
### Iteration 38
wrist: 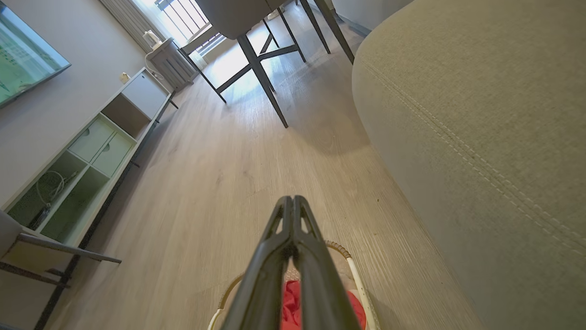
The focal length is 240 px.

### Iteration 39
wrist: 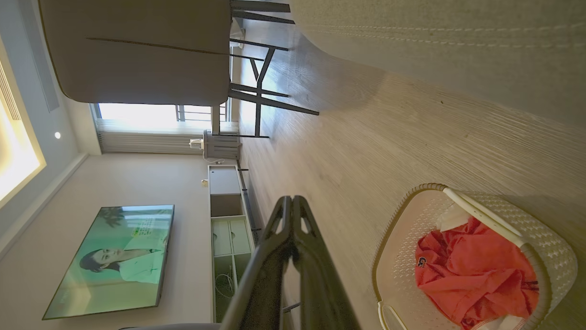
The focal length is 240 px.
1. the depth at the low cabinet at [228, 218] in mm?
2180 millimetres
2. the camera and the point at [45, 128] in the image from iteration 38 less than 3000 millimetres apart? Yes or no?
Yes
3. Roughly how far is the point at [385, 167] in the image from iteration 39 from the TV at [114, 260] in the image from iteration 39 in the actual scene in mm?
2425 millimetres
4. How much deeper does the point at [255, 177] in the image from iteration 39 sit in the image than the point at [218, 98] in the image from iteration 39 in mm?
1757 millimetres
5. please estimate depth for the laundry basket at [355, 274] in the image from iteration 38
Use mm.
361 millimetres
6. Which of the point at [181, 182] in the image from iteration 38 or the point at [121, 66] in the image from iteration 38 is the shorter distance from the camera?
The point at [181, 182] in the image from iteration 38
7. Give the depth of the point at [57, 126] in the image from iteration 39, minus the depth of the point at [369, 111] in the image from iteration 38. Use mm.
2602 millimetres
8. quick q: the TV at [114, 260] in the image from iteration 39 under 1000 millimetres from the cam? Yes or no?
No
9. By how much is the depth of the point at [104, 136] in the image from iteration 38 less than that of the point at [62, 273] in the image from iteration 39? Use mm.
270 millimetres
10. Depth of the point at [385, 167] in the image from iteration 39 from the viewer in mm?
684 millimetres
